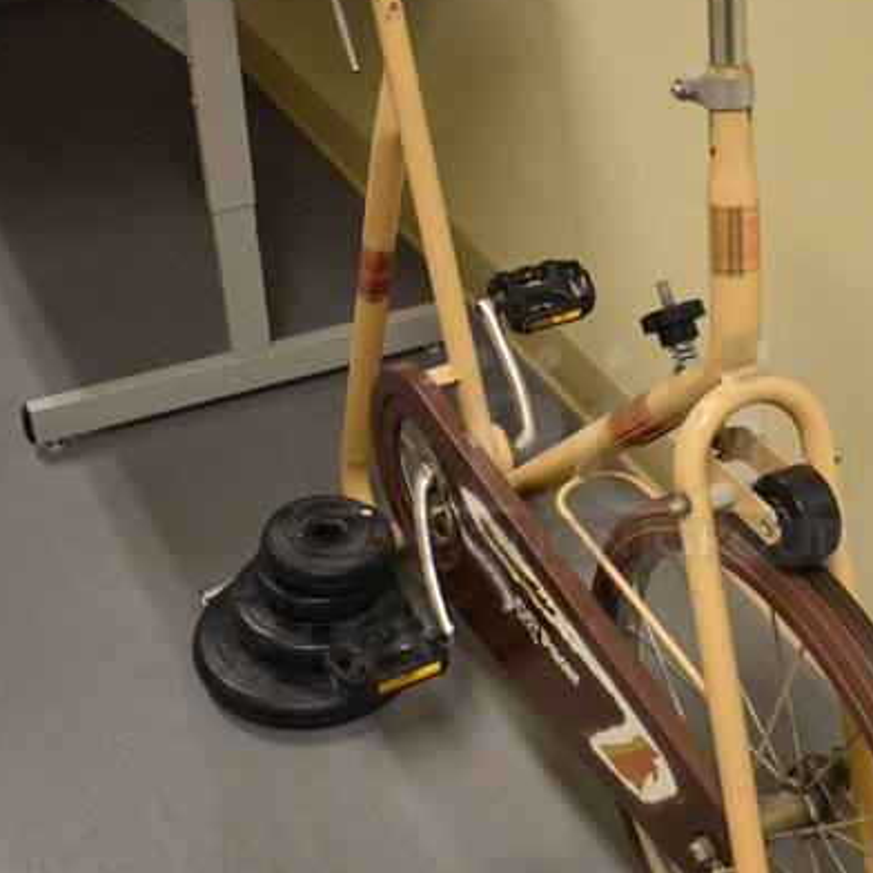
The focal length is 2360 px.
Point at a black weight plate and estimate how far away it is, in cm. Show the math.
Location: (266, 678)
Edge pixels: (192, 635), (346, 722)
Span in the image = sqrt((346 - 192)^2 + (722 - 635)^2) = 177 px
Actual span: about 17.9 cm
Distance = focal length * actual span / span in the image = 2360 * 17.9 / 177 = 238.7 cm
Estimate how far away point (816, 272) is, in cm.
235.7
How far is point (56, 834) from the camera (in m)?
2.247
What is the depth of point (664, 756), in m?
1.968
